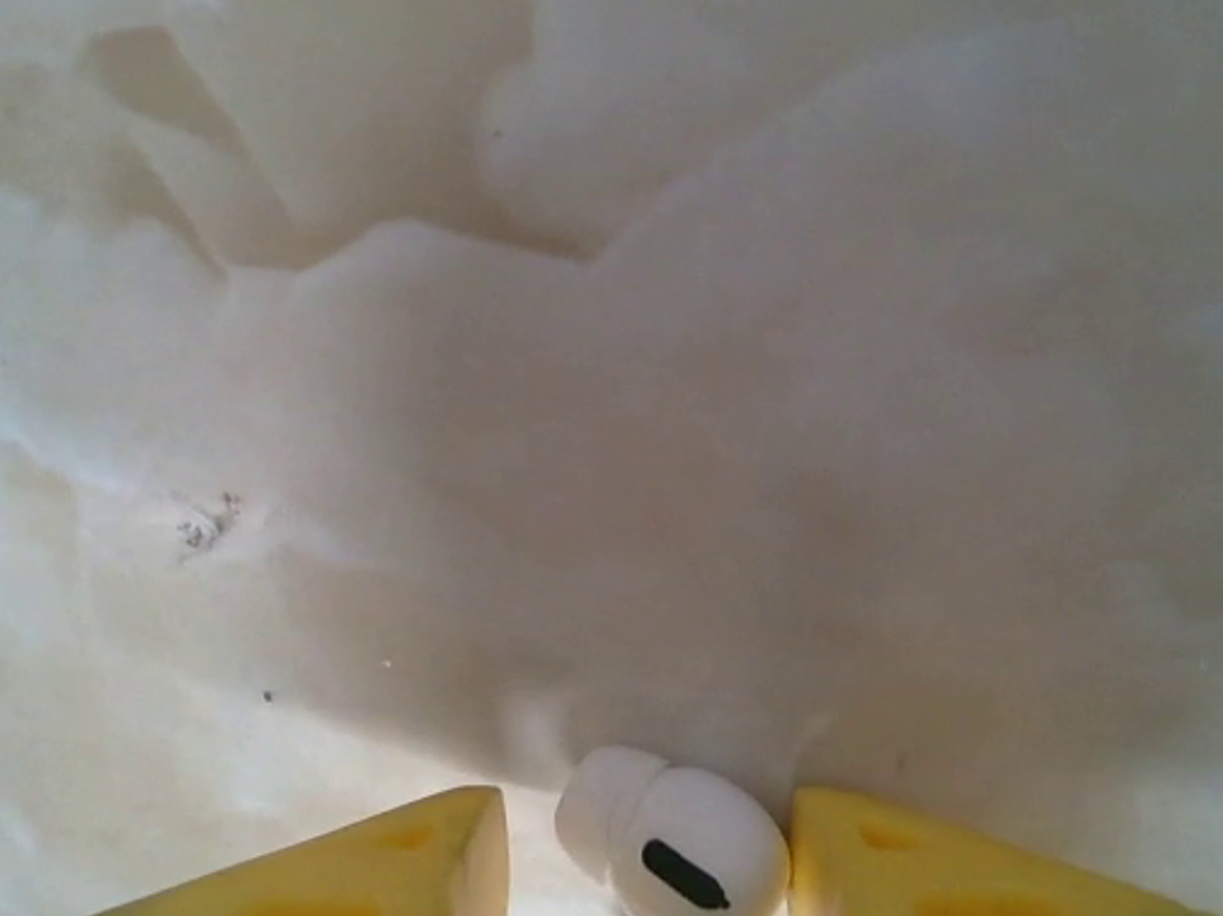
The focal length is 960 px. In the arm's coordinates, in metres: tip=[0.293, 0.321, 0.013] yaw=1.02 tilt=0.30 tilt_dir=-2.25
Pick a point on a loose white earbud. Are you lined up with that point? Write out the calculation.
Loose white earbud: pixel (679, 856)
Going straight down, the gripper lands at: (648, 833)
Gap right in the image ≈ 0.004 m
Gap up in the image ≈ 0.003 m
Image right, in the arm's axes = (cos(yaw), sin(yaw)) = (cos(1.02), sin(1.02)) = (0.523, 0.852)
Image up, in the arm's axes = (-sin(yaw), cos(yaw)) = (-0.852, 0.523)
Move = gap right × image right + gap up × image up = 0.004 × (0.523, 0.852) + 0.003 × (-0.852, 0.523) = (0.000, 0.005) m
Target = tip + move = (0.293, 0.321) + (0.000, 0.005) = (0.293, 0.326) m
Distance to move = √(0.000² + 0.005²) = 0.005 m
Lined up (within 0.02 m)? 0.005 < 0.02, so yes
